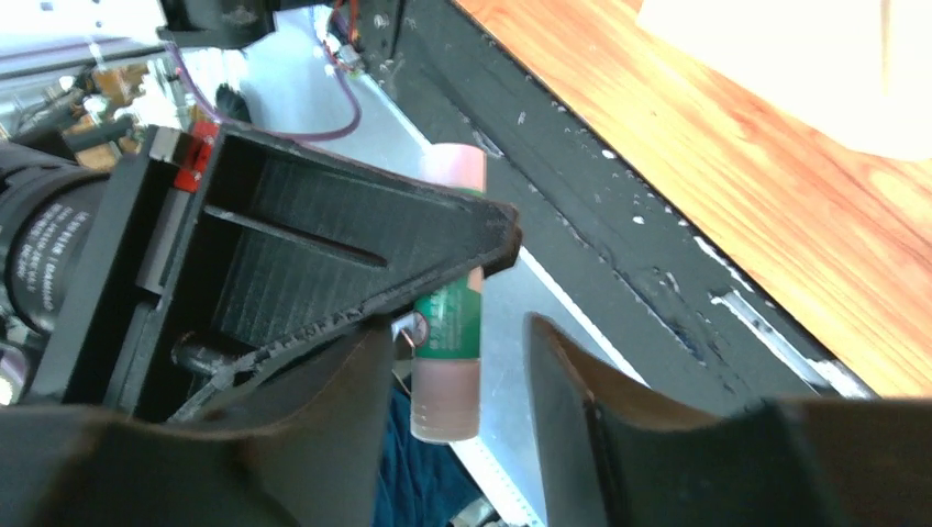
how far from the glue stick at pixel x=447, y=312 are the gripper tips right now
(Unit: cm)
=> roughly 2.2 centimeters
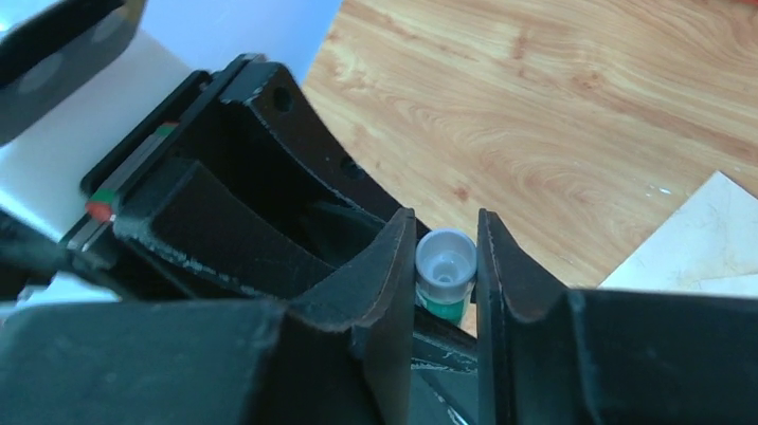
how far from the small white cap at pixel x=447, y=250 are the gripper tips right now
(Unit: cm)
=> roughly 1.7 centimeters
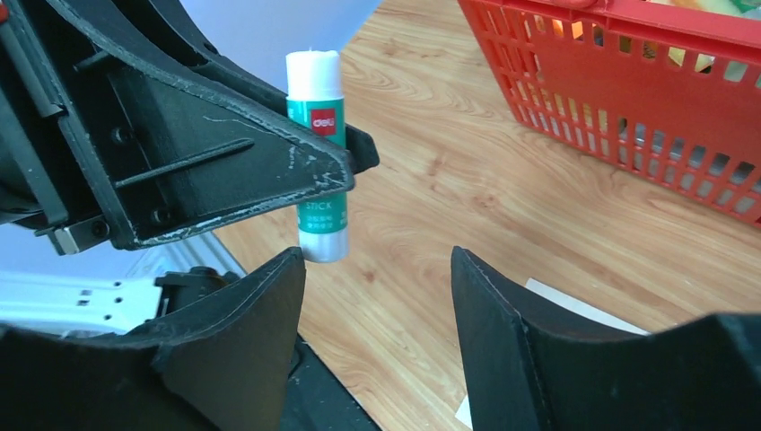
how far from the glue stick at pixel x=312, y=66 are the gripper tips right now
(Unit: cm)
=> roughly 7.1 centimeters
